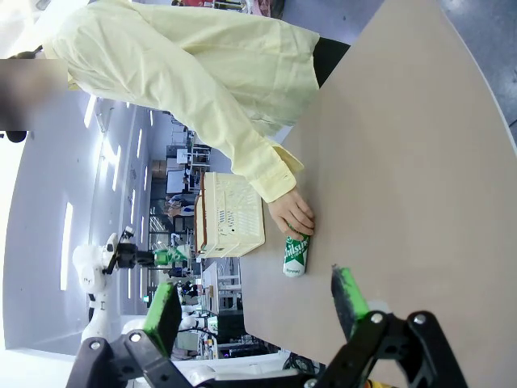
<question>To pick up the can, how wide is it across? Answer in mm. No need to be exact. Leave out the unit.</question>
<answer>53</answer>
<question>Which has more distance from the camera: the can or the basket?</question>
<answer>basket</answer>
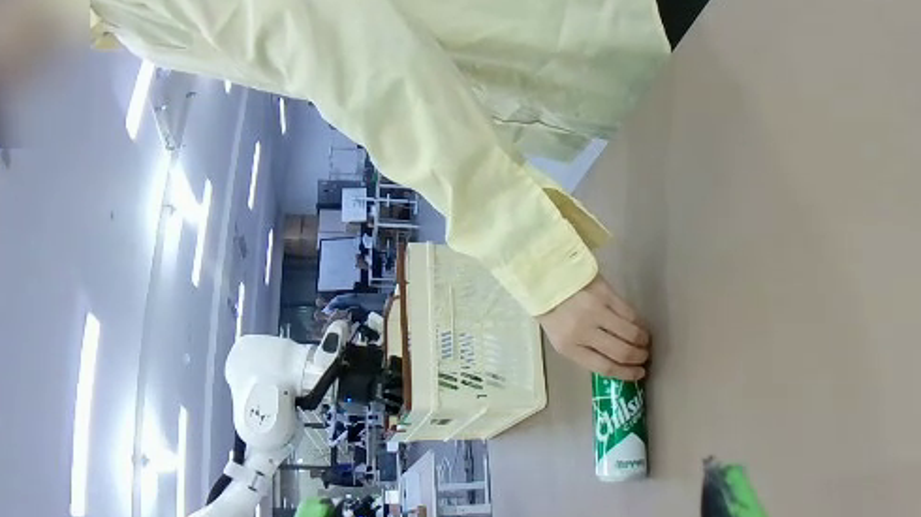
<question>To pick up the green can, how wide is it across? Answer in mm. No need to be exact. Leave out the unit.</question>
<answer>52</answer>
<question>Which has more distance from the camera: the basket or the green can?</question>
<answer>basket</answer>
